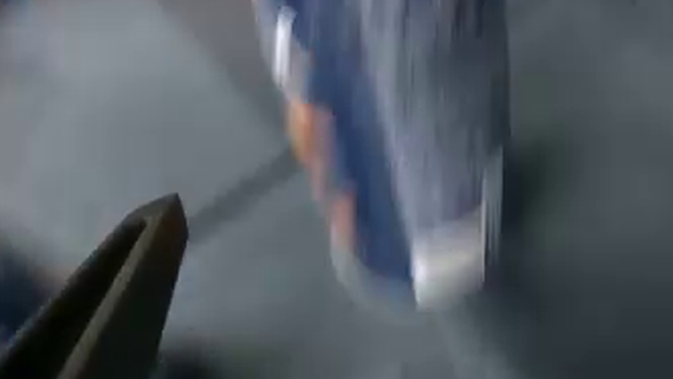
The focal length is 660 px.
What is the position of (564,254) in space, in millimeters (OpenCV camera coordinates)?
(77, 22, 219)

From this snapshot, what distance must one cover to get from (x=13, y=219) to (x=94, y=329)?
0.659ft

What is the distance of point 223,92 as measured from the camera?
0.284 m

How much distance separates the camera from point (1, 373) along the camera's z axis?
0.083m

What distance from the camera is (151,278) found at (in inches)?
4.25

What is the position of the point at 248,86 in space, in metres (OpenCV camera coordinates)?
(-0.036, -0.042, 0.283)

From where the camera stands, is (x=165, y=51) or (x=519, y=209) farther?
(x=165, y=51)

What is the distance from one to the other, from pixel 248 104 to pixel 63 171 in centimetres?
7.8

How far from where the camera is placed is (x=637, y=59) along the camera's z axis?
0.255 meters

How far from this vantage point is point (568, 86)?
0.254 metres

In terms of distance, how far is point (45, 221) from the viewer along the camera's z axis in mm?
264

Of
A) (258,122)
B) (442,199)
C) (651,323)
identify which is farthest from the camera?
(258,122)

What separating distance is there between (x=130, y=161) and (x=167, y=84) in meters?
0.039

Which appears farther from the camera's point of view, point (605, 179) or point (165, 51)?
point (165, 51)

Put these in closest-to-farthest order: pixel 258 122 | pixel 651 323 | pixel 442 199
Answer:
pixel 442 199 < pixel 651 323 < pixel 258 122

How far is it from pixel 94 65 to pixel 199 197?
0.296ft

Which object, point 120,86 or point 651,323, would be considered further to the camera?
point 120,86

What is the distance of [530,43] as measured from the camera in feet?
0.885

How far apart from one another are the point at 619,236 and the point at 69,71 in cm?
23.8

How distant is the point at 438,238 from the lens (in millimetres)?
171

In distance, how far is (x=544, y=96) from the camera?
0.834 ft

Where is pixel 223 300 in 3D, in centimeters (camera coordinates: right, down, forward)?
(-3.9, 4.0, 23.3)

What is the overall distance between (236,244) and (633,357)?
141 mm
